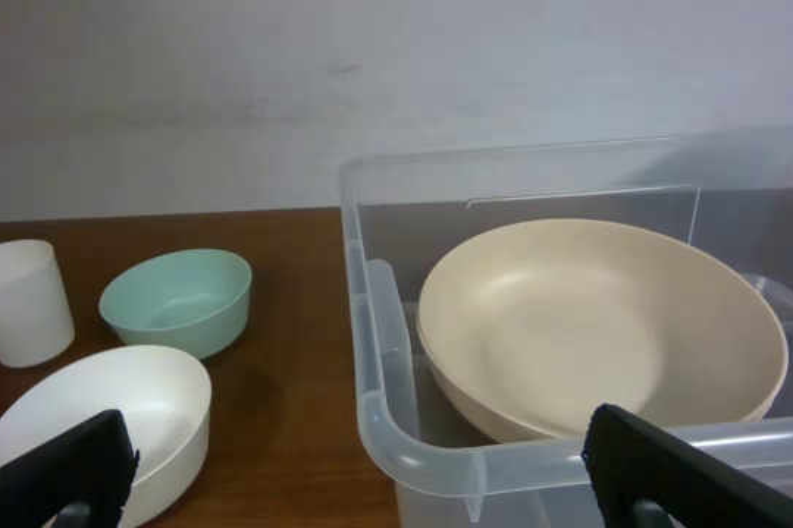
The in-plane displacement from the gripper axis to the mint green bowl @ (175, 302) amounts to 17.2cm left and 14.8cm down.
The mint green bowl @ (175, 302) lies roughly 37.7cm from the fingertips.
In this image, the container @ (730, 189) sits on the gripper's right.
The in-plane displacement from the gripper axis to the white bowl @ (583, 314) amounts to 16.3cm right and 11.6cm down.
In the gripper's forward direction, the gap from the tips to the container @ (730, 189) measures 30.1cm.
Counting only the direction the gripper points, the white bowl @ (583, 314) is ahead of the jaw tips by 23.1cm.
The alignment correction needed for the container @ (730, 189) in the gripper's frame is 29.6cm right and 4.1cm down.
